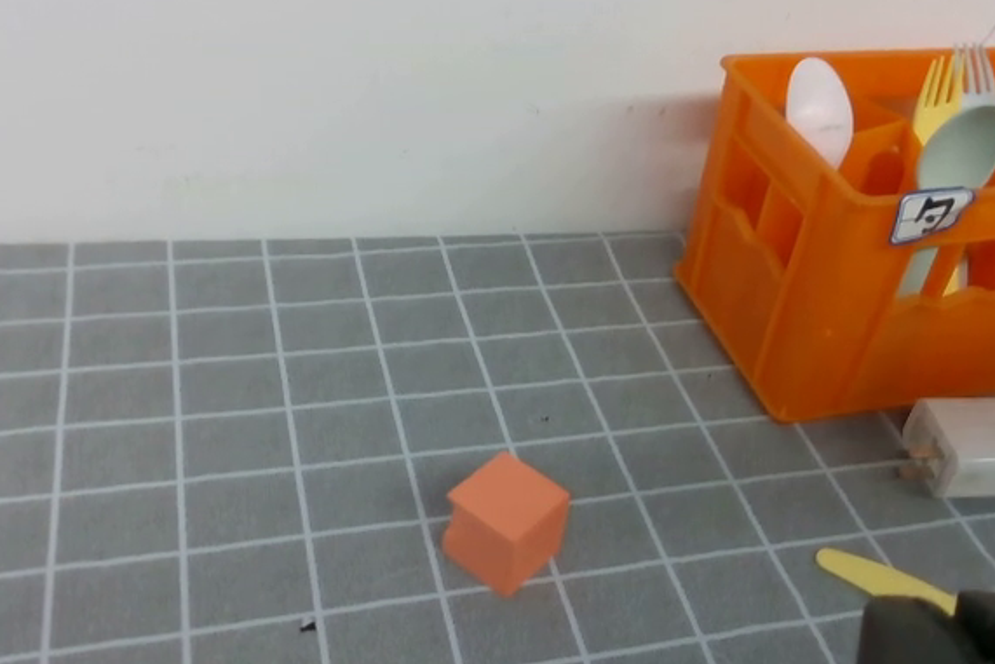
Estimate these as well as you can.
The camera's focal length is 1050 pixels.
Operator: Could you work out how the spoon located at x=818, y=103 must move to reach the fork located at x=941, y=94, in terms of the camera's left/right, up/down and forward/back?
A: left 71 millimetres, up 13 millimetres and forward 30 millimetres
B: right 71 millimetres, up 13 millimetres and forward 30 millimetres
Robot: B
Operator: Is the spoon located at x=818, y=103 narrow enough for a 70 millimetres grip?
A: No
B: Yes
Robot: B
